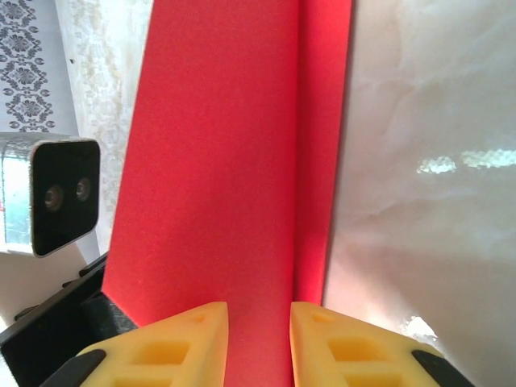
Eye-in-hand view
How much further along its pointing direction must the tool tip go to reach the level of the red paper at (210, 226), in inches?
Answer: 0.8
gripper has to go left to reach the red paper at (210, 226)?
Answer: yes
